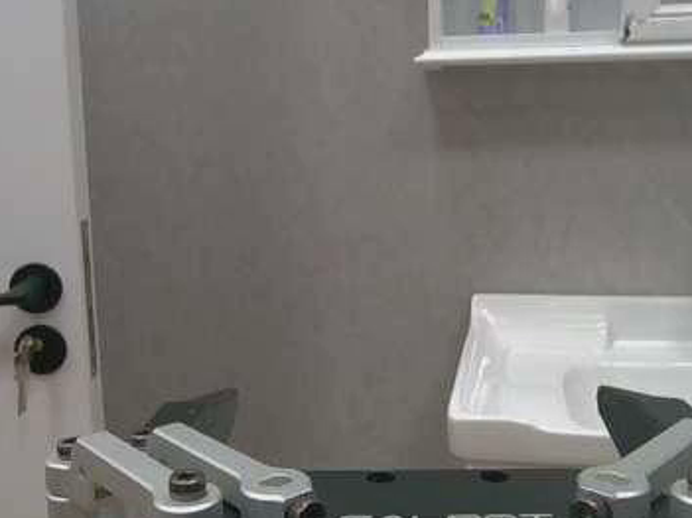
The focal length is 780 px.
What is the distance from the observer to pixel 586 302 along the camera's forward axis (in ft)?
3.771

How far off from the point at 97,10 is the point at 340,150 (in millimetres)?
452

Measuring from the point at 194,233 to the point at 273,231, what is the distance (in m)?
0.132

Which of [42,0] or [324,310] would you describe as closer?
[42,0]

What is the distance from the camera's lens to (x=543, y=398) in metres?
0.945

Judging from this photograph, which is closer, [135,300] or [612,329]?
[612,329]

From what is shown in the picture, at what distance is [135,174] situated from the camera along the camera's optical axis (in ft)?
4.174

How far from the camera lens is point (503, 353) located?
111.0 cm

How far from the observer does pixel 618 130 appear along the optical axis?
1.112 meters

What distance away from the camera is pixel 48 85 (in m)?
0.722

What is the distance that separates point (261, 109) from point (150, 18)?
22.9 cm

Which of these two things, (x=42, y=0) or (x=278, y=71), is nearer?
(x=42, y=0)

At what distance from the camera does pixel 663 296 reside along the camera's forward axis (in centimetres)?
114.1

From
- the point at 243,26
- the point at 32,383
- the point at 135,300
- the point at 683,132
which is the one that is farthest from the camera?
the point at 135,300

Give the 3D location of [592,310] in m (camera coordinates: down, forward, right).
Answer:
(0.076, 1.144, 0.367)

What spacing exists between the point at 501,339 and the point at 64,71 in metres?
0.717

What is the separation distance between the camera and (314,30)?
1179 mm

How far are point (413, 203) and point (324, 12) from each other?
1.055 feet

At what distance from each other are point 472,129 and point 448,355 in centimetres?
35.0

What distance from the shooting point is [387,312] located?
4.042ft

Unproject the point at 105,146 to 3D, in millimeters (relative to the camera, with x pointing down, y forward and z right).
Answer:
(-184, 1275, -390)

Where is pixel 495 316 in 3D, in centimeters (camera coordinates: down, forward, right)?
(8.5, 116.8, 22.7)

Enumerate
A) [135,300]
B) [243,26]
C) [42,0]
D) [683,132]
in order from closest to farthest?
[42,0] → [683,132] → [243,26] → [135,300]
